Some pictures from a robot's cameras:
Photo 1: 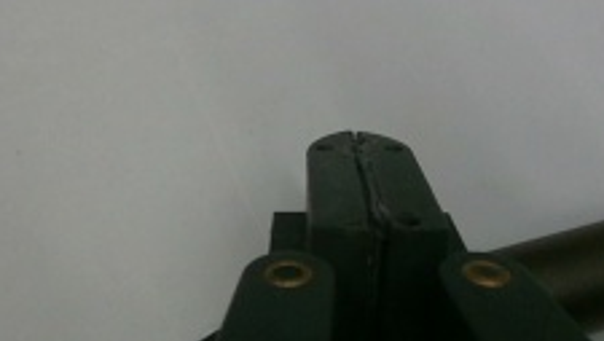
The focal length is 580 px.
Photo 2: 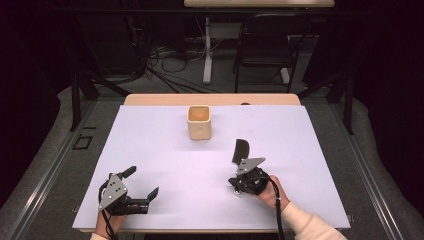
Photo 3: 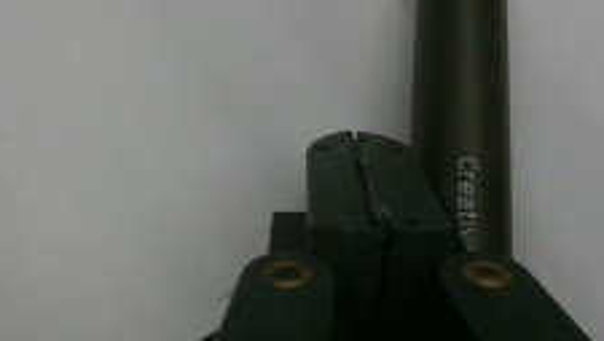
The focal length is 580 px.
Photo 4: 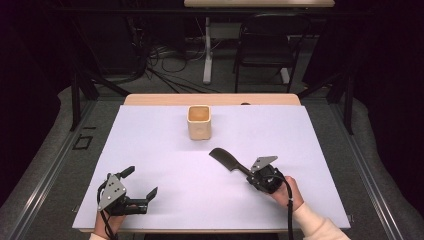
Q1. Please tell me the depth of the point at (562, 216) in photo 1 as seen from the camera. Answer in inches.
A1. About 5.0 in from the camera.

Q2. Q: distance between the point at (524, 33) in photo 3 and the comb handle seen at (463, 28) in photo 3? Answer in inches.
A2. 1.0 in

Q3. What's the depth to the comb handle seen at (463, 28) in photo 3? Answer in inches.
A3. The depth is 4.6 in.

